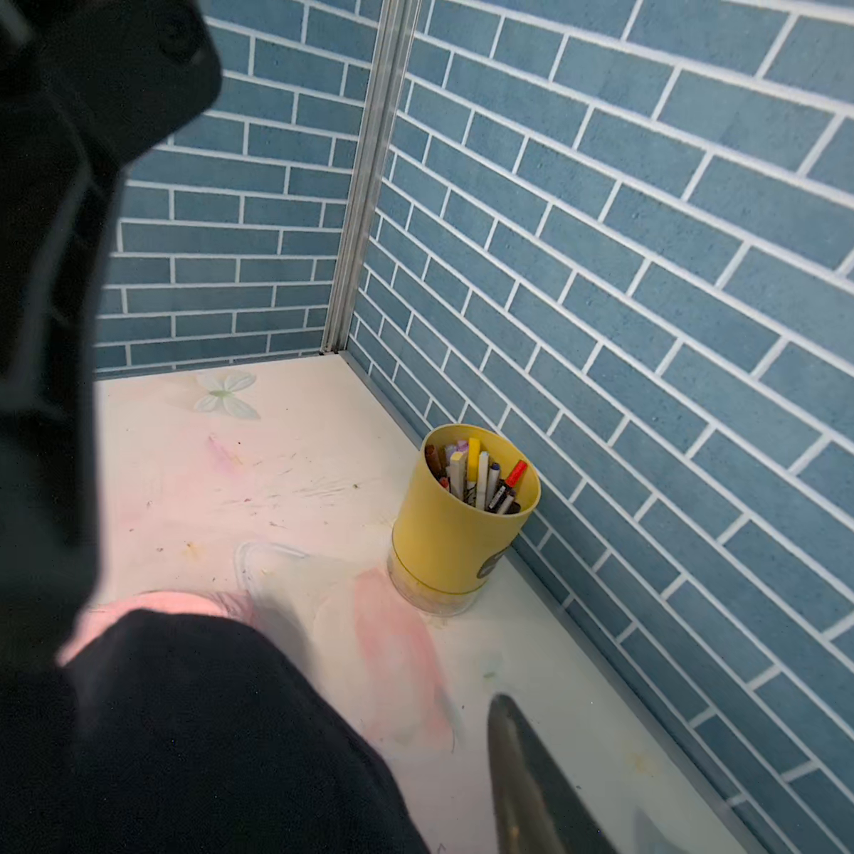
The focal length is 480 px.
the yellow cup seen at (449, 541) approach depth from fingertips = 29 cm
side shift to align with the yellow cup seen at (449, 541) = right: 6 cm
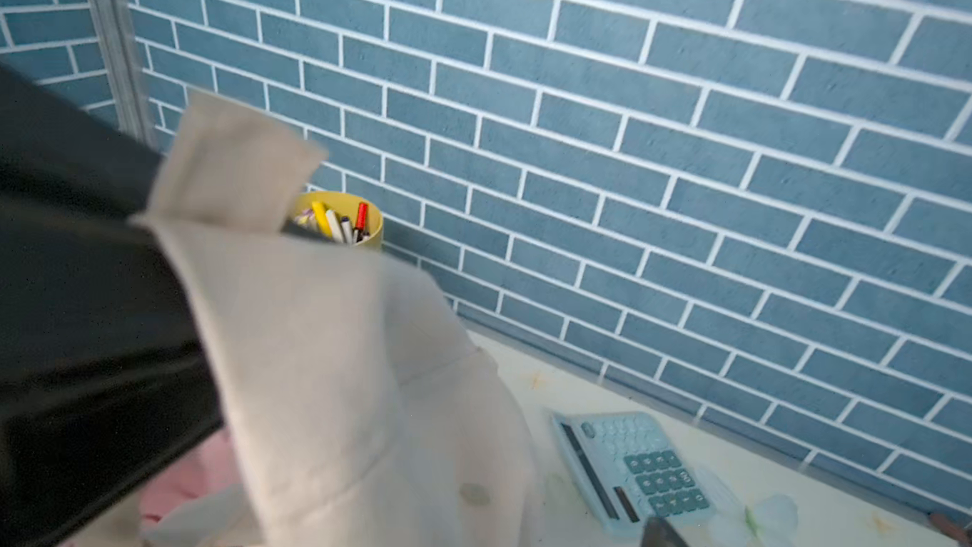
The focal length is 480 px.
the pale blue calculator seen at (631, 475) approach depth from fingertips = 28 cm
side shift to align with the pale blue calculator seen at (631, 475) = right: 14 cm
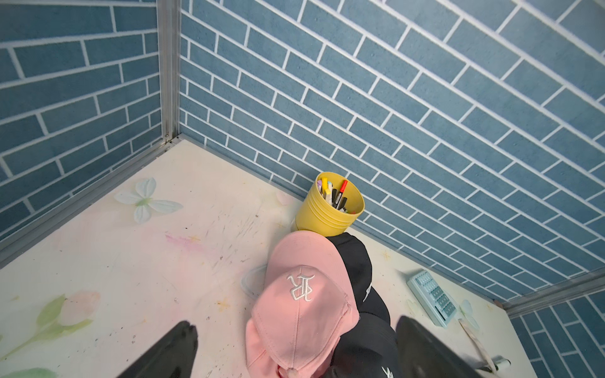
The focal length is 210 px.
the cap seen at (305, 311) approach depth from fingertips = 14 cm
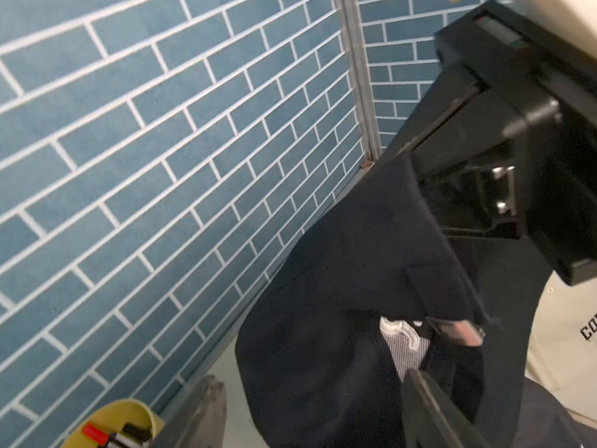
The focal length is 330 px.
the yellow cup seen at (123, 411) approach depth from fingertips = 16 cm
